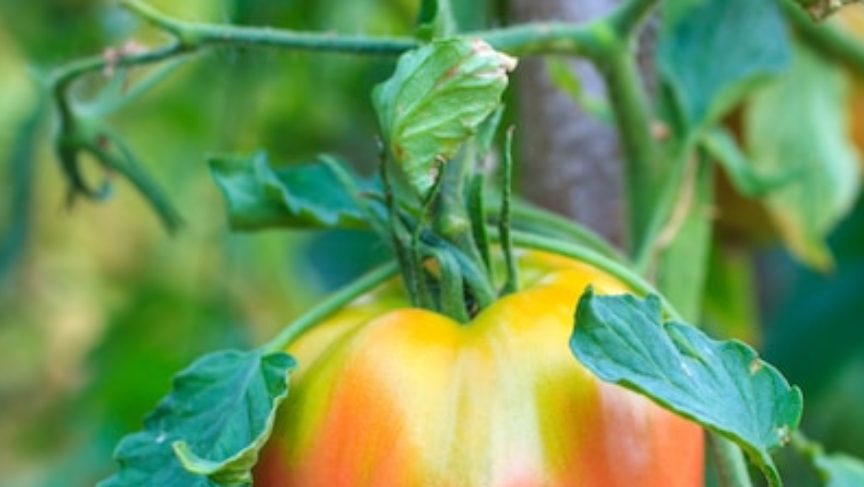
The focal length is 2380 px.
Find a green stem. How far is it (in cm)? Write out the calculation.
Position in the image: (262, 36)
Opposite edges: (123, 7), (415, 46)
Span in pixels = sqrt((415 - 123)**2 + (46 - 7)**2) = 295 px
Real span ~ 5.2 cm
Depth = focal length * real span / span in pixels = 2380 * 5.2 / 295 = 42.0 cm
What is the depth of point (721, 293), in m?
0.616
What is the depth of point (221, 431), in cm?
40.3
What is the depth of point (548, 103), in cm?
53.6
